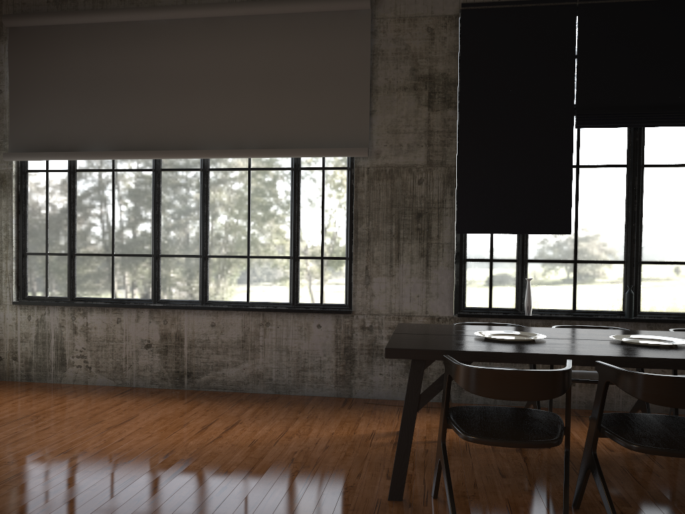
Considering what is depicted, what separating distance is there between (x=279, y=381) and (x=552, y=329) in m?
3.21

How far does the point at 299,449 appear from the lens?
4.91 metres

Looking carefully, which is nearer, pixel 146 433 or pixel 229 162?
pixel 146 433

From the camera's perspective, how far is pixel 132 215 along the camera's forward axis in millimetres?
7244

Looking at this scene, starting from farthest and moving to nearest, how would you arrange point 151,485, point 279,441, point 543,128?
point 543,128, point 279,441, point 151,485

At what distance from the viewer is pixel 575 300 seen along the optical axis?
649 centimetres

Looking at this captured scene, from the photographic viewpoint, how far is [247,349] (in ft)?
22.8

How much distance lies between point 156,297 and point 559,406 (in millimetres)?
4816

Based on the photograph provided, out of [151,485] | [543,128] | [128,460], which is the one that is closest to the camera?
[151,485]

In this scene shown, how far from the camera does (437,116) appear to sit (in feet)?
21.6

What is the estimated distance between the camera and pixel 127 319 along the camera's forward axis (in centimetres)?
717

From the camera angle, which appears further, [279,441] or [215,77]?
[215,77]

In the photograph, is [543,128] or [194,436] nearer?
[194,436]

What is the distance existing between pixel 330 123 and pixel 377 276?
1809 mm

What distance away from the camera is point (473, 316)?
21.4 feet

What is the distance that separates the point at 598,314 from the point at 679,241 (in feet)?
3.73

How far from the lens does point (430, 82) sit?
657 cm

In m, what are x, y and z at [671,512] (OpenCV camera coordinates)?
(2.09, 1.50, 3.76)

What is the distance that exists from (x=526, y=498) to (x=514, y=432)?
2.56ft

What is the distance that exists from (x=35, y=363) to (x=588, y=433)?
256 inches

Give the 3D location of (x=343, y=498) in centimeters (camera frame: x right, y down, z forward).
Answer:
(1, 147, 390)

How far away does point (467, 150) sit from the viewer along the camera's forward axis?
655cm

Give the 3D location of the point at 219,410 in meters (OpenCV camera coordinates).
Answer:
(-1.27, 1.39, 6.13)
